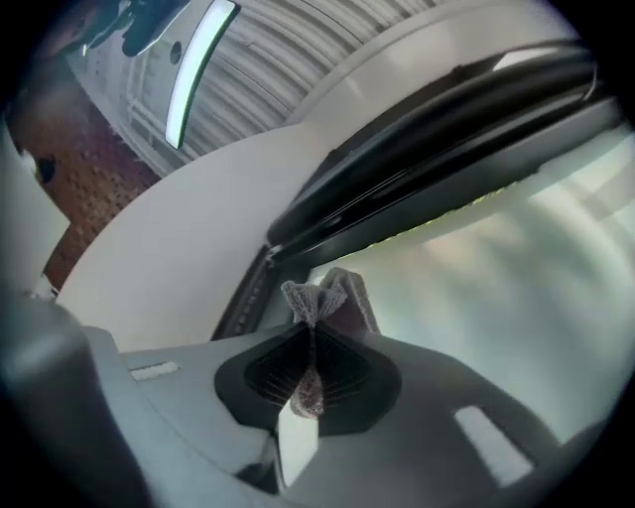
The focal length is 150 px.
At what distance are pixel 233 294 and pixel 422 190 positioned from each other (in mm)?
351

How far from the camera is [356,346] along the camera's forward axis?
0.075m

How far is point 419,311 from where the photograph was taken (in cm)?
11.4

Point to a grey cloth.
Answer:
(319, 297)

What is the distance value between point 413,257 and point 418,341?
3.42 inches

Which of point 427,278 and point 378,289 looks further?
point 378,289

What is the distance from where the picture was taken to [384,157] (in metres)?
0.129

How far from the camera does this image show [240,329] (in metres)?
0.185

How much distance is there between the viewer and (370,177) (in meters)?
0.147

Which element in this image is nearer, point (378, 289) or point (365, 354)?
point (365, 354)

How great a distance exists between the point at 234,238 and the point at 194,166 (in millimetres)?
237

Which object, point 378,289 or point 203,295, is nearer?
point 378,289

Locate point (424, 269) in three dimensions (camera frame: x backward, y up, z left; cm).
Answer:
(-13.1, -1.7, -10.7)

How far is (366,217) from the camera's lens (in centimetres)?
17.4

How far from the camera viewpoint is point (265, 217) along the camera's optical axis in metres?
0.410

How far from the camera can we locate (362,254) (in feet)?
0.698

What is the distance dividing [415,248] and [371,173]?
96mm

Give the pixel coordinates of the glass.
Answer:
[496,269]

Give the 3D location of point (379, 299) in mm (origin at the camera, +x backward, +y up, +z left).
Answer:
(-152, -51, -67)
